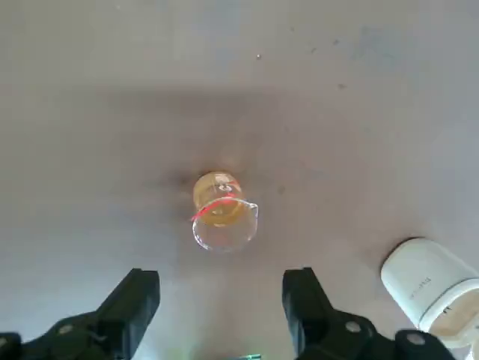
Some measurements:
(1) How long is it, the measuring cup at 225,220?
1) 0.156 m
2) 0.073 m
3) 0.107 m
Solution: 3
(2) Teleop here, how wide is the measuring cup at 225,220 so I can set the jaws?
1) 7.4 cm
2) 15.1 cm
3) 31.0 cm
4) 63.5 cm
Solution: 1
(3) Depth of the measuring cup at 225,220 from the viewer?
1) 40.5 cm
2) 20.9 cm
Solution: 1
